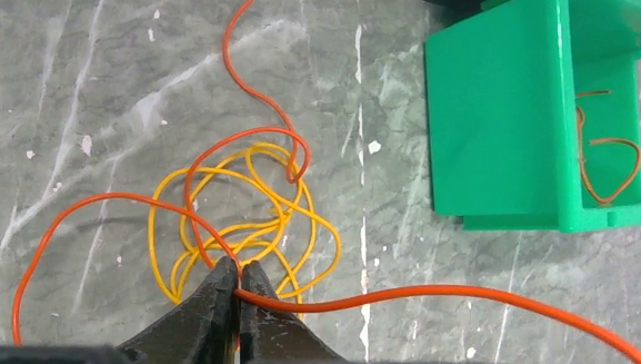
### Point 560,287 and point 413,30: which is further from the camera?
point 560,287

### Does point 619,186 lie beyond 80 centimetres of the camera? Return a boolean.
false

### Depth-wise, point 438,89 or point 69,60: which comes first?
point 69,60

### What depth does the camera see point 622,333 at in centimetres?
41.3

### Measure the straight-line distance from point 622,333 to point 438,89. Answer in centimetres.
28.5

